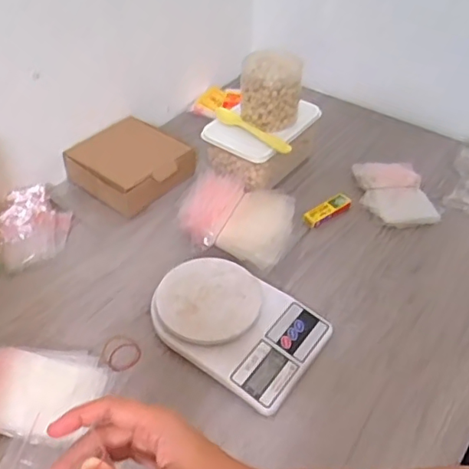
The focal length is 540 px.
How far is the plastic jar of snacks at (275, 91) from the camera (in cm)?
87.1
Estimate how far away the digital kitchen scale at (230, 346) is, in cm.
69.2
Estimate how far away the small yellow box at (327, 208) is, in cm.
85.5
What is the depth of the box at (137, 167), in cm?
91.9
